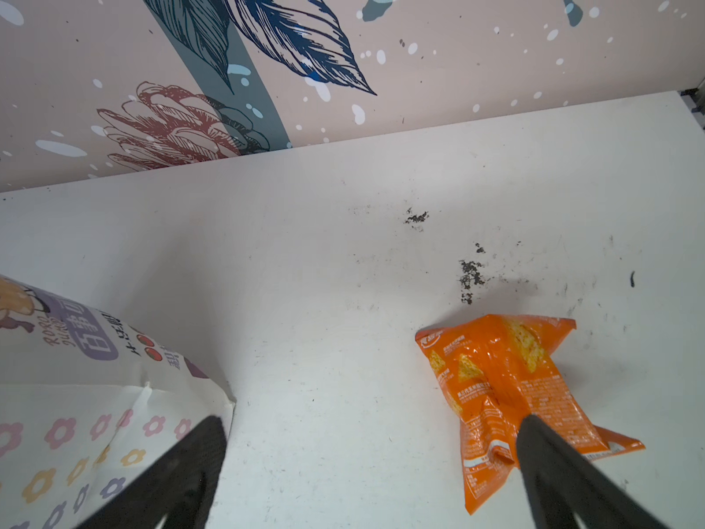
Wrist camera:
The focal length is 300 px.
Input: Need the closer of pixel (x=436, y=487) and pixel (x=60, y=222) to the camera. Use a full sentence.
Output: Of pixel (x=436, y=487) and pixel (x=60, y=222), the one in front from the camera's view is pixel (x=436, y=487).
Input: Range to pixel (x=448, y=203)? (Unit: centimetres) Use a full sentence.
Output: The camera depth at pixel (x=448, y=203) is 35.0 centimetres.
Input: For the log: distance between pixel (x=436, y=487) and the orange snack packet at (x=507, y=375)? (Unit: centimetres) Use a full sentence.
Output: Pixel (x=436, y=487) and the orange snack packet at (x=507, y=375) are 10.8 centimetres apart.
